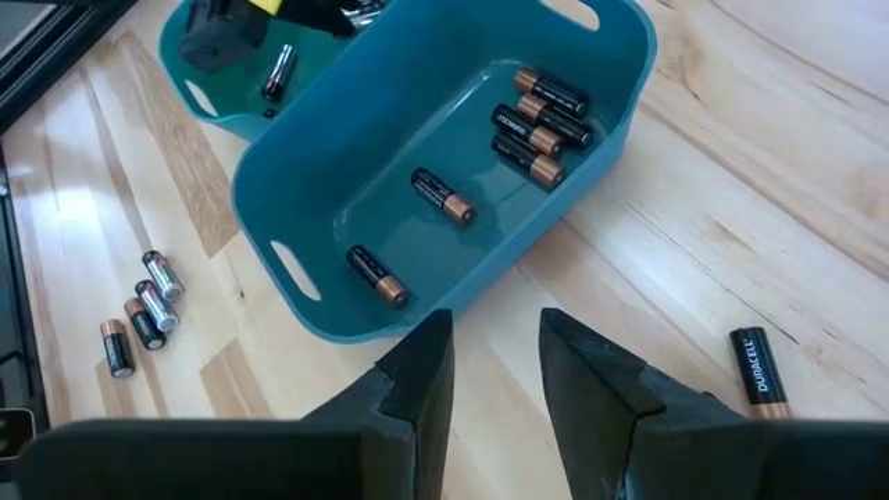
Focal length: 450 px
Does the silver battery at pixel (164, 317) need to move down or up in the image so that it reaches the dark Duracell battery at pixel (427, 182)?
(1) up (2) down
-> 1
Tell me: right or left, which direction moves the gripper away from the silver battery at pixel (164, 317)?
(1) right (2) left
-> 1
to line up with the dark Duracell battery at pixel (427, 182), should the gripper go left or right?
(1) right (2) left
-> 2
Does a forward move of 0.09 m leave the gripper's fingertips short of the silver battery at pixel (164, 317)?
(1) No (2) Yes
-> 2
